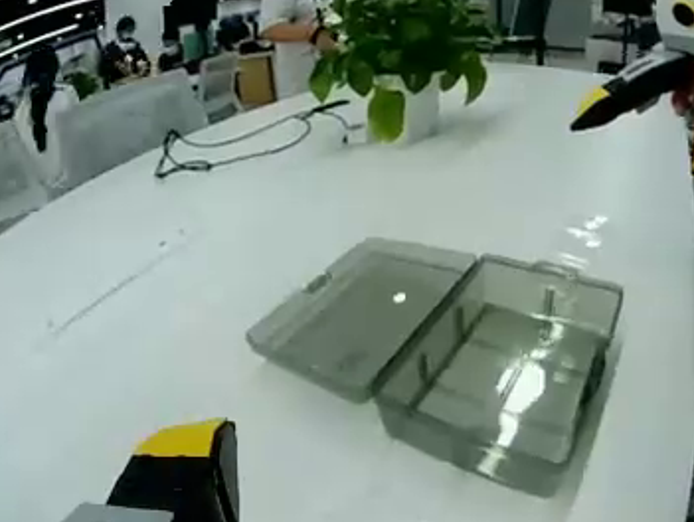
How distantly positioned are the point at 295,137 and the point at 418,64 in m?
0.33

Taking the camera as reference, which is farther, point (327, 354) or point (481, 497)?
point (327, 354)

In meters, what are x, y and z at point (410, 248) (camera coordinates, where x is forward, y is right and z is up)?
(0.370, 0.057, 0.012)

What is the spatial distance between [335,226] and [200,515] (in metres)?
0.44

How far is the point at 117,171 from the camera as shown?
92.6cm

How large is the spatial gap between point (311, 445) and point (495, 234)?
0.972ft

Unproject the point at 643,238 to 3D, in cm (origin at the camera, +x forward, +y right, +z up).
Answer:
(37.2, 32.2, 2.3)

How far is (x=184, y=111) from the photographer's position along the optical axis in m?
1.11

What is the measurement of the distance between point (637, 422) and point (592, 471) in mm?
51

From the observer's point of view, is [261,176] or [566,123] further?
[566,123]

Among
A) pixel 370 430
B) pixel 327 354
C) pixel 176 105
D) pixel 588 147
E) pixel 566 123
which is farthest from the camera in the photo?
pixel 176 105

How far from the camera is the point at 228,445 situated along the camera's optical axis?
0.338 feet

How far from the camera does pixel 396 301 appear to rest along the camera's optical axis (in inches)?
12.82

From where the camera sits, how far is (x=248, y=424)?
273 millimetres

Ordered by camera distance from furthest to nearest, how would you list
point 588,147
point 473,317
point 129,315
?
point 588,147, point 129,315, point 473,317

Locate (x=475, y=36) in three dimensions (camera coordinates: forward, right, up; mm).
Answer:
(618, 201, 389)

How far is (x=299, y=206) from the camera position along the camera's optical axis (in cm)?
56.0

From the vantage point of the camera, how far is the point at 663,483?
0.538 feet

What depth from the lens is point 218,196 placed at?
641 mm

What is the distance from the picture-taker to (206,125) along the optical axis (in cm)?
116.4

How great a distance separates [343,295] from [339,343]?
6.0 cm

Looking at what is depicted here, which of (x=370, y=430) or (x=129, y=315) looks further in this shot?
(x=129, y=315)

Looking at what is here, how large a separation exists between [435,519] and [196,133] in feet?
3.70
